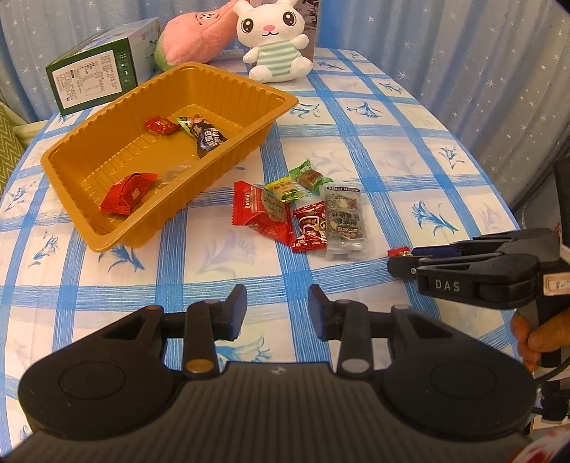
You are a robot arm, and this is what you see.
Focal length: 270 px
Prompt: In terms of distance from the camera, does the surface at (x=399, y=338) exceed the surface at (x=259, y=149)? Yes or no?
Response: No

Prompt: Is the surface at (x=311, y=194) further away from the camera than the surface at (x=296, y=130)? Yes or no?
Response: No

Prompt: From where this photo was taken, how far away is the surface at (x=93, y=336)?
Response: 6.1 cm

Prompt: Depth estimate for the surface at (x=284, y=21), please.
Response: 35.8 cm

